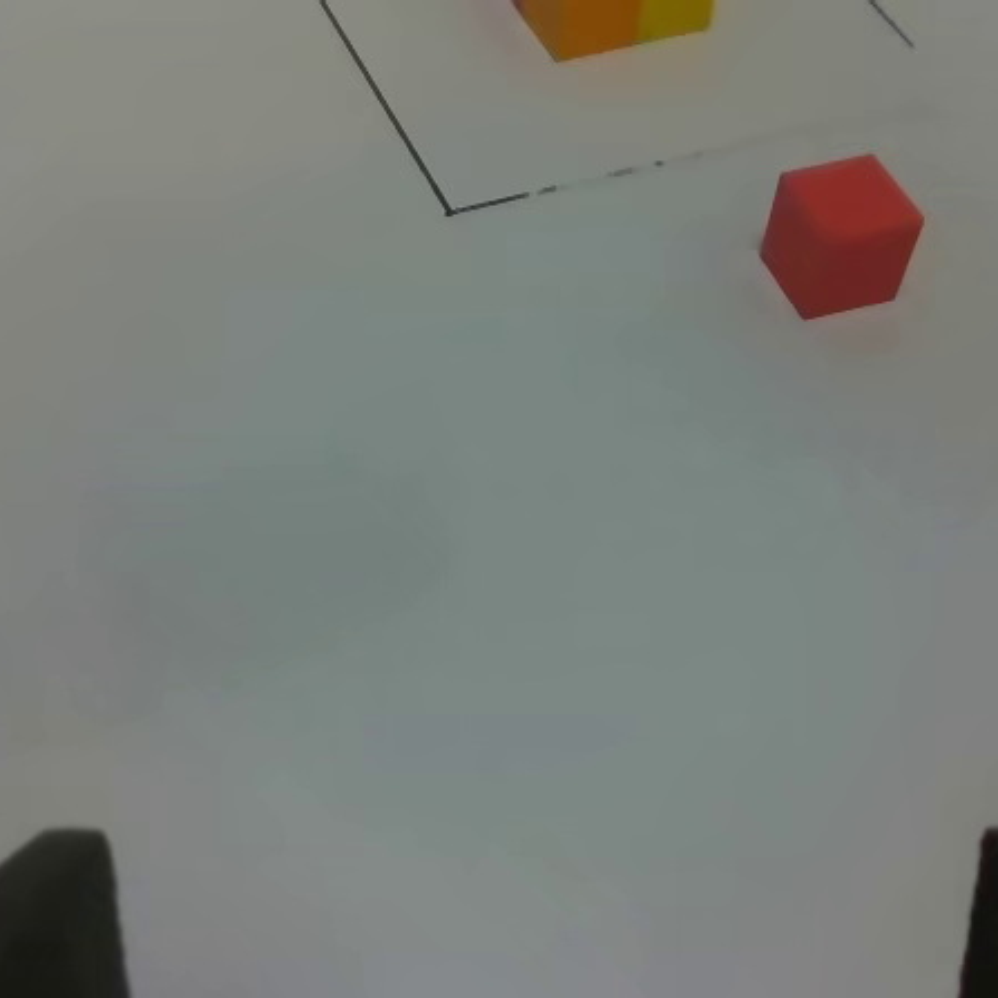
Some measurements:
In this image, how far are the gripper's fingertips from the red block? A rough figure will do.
16 inches
